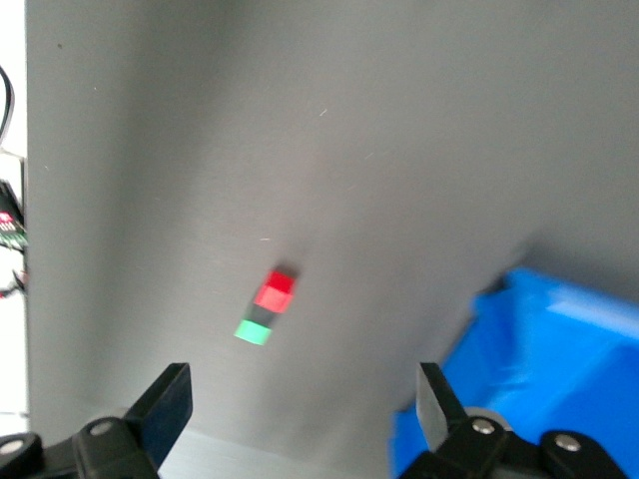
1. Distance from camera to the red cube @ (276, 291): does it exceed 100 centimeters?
No
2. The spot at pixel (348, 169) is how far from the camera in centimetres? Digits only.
44.8
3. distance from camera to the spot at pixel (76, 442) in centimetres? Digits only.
10.1
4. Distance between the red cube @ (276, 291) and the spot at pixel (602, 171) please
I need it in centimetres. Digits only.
41.1
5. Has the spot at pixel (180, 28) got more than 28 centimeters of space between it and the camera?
Yes
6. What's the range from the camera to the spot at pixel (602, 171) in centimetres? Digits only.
43.8
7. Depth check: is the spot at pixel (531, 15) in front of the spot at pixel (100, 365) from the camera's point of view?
Yes
